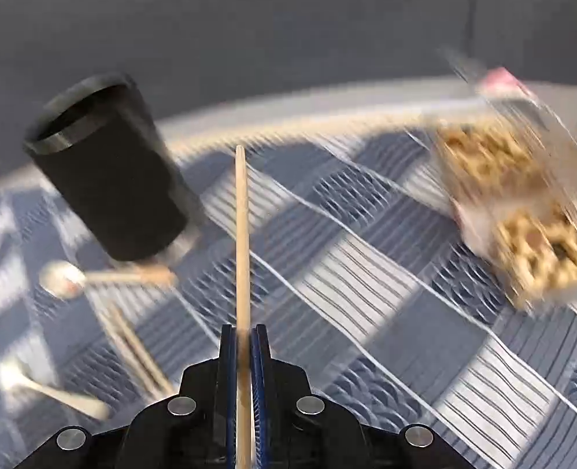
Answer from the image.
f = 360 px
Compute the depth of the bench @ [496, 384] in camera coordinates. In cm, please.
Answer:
Around 20.7 centimeters
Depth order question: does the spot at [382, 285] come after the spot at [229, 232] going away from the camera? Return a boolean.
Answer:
False
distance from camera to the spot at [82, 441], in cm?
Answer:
Around 5.6 centimeters
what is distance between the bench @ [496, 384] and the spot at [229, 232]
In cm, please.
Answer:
Around 26.5 centimeters
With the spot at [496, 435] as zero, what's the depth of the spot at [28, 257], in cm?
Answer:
Around 18.2 centimeters
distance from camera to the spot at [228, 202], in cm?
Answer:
Around 35.7 centimeters
